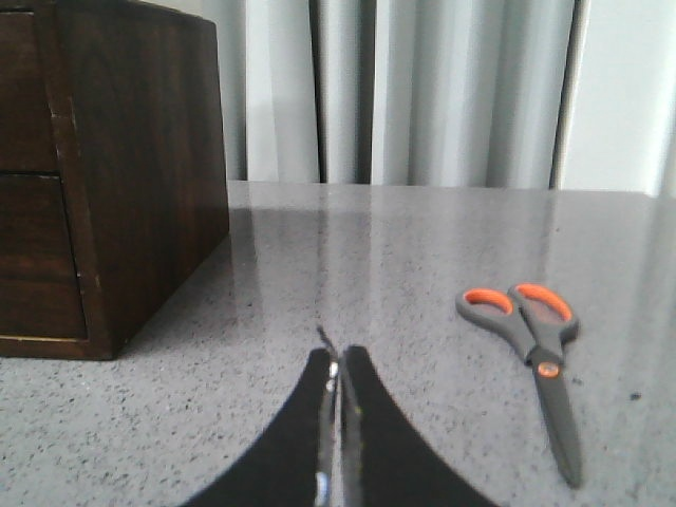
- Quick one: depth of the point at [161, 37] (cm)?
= 35.8
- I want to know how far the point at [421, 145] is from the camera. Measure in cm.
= 75.4
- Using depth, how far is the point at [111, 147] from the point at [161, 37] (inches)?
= 4.1
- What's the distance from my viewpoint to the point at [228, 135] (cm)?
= 77.2
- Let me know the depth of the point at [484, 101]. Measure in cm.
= 70.4
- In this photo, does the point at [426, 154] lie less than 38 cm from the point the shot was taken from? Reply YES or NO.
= NO
